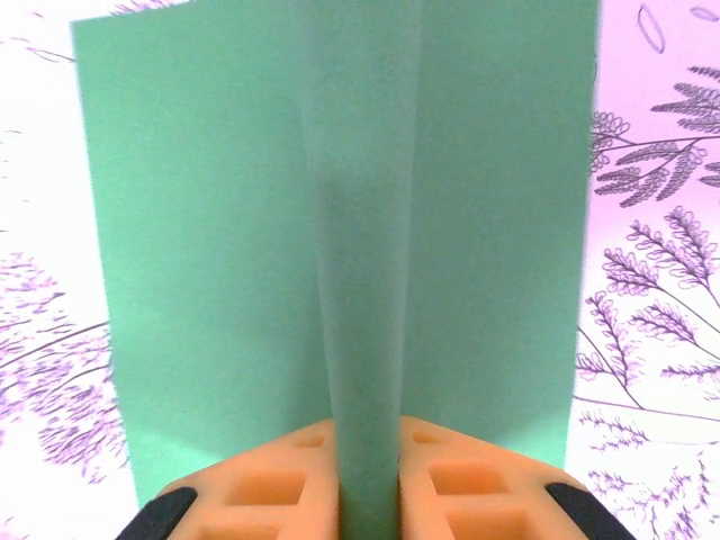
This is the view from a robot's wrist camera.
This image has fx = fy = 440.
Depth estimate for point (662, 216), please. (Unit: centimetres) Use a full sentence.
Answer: From the viewpoint of this photo, point (662, 216) is 11.4 centimetres away.
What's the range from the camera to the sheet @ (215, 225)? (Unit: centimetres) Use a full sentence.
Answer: From where the picture was taken, the sheet @ (215, 225) is about 11.7 centimetres away.
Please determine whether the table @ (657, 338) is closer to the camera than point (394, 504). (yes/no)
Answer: no
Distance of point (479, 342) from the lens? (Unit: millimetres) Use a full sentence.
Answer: From where the picture was taken, point (479, 342) is about 115 millimetres away.
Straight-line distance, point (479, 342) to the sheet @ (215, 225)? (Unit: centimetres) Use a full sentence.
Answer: The direct distance between point (479, 342) and the sheet @ (215, 225) works out to 7.7 centimetres.
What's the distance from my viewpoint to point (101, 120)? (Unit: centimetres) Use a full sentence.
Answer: The range from the camera to point (101, 120) is 11.8 centimetres.
